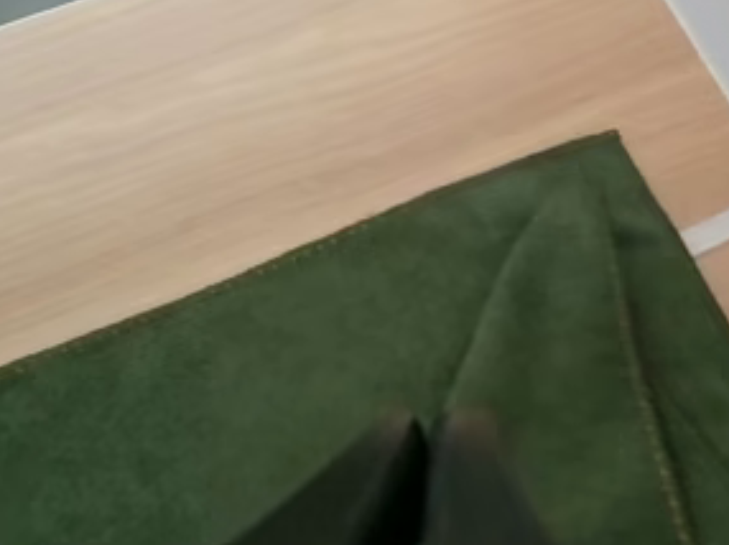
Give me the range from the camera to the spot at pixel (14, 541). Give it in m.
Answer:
Roughly 0.388 meters.
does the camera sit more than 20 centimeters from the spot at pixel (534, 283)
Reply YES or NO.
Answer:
YES.
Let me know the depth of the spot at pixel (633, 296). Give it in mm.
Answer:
Roughly 386 millimeters.
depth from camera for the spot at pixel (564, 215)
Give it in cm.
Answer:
Roughly 40.1 centimeters.
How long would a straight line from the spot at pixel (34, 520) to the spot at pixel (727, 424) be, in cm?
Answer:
Roughly 25.6 centimeters.
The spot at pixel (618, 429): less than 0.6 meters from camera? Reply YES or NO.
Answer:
YES.
